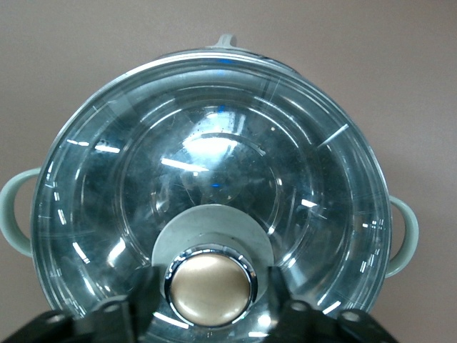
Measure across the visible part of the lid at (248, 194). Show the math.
Physical size ≈ 21.8 cm
Edges: (36, 194), (387, 194)
Apparent size = 387 − 36 = 351 px
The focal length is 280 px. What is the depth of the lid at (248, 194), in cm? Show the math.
Depth = focal length × physical size / apparent size = 280 × 21.8 / 351 = 17.4 cm
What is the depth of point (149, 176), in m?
0.181
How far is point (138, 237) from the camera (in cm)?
18.8
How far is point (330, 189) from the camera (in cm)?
18.1
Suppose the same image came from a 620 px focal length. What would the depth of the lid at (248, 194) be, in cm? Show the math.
Depth = focal length × physical size / apparent size = 620 × 21.8 / 351 = 38.5 cm
